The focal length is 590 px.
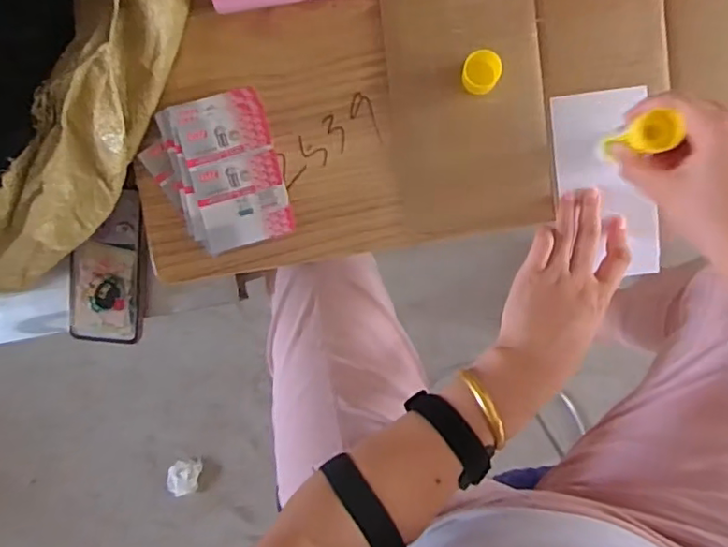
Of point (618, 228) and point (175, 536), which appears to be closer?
point (618, 228)

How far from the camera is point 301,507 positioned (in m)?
0.39

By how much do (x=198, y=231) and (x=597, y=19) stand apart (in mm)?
393

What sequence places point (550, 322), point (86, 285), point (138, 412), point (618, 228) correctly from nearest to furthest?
point (550, 322), point (618, 228), point (86, 285), point (138, 412)

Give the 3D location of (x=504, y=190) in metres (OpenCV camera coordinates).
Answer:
(0.123, -0.072, 0.510)

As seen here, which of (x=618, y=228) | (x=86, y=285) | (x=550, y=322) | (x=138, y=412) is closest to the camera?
(x=550, y=322)

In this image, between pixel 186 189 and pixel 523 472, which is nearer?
pixel 186 189

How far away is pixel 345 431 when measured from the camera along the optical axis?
1.796 ft

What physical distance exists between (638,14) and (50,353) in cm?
121.2

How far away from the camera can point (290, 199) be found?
539 mm

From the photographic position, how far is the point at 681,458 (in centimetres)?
51.6

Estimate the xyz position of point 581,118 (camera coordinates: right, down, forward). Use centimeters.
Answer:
(18.8, -13.4, 50.6)

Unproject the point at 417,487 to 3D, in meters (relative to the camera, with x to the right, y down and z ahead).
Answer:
(0.037, 0.149, 0.408)

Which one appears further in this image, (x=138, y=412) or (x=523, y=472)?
(x=138, y=412)

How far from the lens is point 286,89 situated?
0.53 metres

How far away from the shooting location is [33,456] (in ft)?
4.31

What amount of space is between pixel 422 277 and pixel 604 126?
1.952 ft

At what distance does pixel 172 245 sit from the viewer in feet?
1.94

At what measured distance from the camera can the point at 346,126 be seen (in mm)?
536

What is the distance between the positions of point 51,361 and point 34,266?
0.81 m

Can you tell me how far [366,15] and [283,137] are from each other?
0.13 m

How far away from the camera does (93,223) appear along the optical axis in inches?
21.21

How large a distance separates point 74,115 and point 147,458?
2.999 feet
